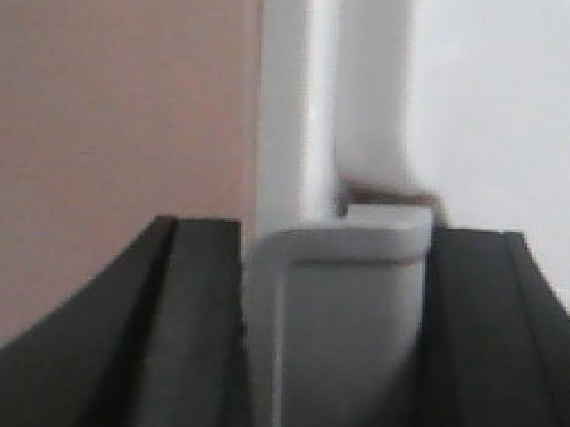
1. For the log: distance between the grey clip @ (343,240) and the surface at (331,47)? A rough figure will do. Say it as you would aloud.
Twenty-four millimetres.
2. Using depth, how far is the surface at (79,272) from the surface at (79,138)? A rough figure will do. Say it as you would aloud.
Thirty-six millimetres.
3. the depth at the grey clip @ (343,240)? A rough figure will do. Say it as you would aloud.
One hundred four millimetres.
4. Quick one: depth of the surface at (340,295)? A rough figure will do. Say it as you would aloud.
One hundred four millimetres.
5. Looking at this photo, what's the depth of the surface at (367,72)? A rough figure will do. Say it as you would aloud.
One hundred eight millimetres.
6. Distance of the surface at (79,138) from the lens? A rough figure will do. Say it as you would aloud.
One hundred eighty-eight millimetres.
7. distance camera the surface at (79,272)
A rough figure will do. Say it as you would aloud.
Two hundred nine millimetres.
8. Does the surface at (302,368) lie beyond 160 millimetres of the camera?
Nope.
